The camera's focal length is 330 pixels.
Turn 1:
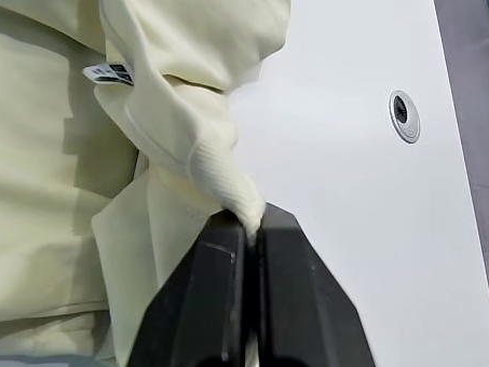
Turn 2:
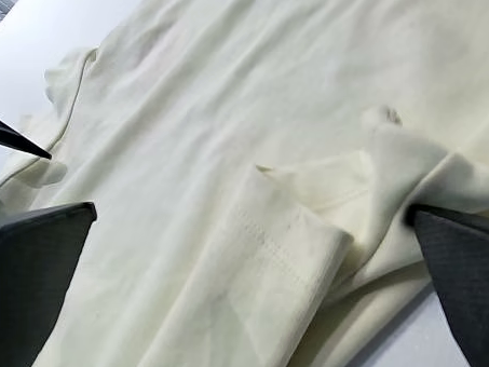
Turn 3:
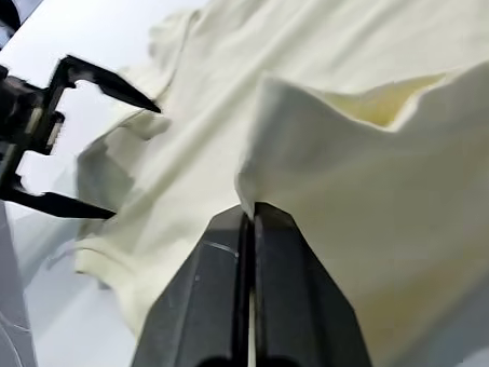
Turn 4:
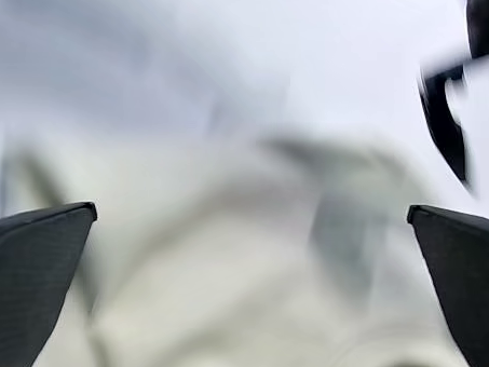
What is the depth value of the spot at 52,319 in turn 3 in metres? 0.239 meters
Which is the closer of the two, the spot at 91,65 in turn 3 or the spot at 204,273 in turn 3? the spot at 204,273 in turn 3
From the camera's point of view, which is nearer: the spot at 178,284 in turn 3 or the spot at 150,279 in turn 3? the spot at 178,284 in turn 3
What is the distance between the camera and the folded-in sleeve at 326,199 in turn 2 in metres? 0.118 meters
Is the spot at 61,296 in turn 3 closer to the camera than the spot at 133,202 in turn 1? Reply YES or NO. NO
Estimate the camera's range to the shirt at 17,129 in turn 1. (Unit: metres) 0.135 meters
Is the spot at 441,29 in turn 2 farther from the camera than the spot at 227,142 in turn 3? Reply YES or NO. NO
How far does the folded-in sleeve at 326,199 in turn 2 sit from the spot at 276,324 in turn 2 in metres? 0.046 meters
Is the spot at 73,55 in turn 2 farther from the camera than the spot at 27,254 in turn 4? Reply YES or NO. YES
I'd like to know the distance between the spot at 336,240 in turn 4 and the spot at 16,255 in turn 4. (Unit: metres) 0.182 meters
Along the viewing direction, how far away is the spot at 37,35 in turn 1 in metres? 0.144 meters
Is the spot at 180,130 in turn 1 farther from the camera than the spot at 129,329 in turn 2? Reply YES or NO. NO
